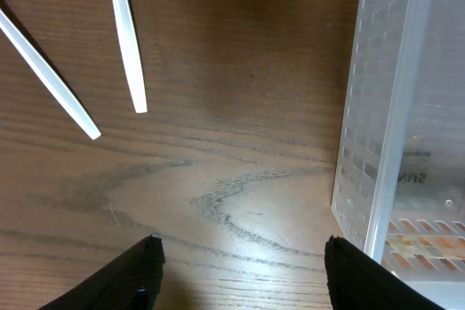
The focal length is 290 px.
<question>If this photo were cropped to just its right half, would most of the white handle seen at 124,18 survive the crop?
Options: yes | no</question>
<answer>no</answer>
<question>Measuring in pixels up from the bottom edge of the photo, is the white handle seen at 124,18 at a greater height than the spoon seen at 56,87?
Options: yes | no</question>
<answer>yes</answer>
